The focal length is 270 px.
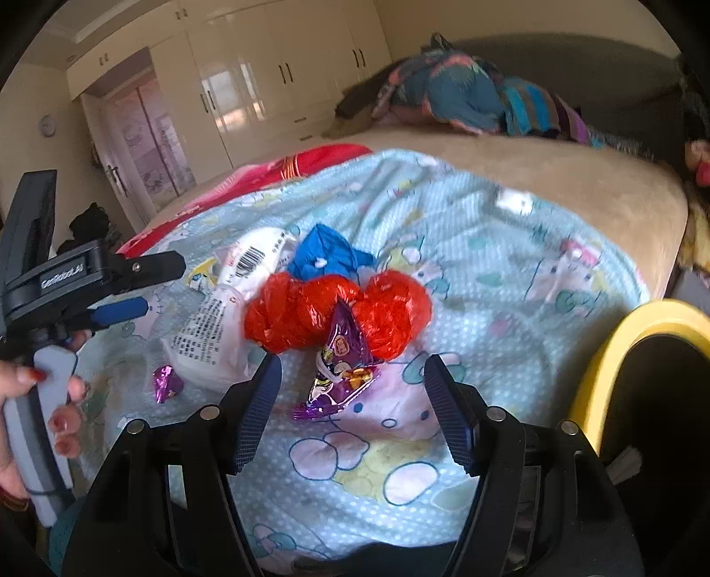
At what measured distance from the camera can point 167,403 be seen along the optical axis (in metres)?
0.173

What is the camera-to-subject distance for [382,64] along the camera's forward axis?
7.149 feet

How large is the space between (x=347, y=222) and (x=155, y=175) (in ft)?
11.785

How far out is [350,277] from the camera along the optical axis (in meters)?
0.239

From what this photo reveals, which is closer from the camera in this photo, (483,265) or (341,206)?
(483,265)

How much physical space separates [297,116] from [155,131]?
6.205 ft

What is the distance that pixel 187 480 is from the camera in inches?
1.78

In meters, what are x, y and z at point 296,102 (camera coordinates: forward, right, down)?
(2.166, -0.560, -1.845)

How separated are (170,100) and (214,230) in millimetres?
2468

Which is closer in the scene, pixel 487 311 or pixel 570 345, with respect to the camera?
pixel 570 345

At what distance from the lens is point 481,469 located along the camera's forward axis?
0.197ft

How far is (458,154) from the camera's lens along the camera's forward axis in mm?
641

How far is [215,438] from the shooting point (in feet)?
0.212

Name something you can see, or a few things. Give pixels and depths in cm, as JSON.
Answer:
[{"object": "purple wrapper", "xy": [339, 377], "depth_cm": 15.6}, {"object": "bedsheet", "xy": [466, 248], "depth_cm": 26.2}, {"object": "white wrapper", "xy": [213, 328], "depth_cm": 17.6}]

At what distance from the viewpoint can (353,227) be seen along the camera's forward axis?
35.1 cm

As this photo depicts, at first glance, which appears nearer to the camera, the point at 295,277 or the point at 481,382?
the point at 481,382

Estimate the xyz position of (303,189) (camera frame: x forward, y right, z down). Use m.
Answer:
(0.522, -0.102, -0.207)

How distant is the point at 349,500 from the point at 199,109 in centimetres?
286.6
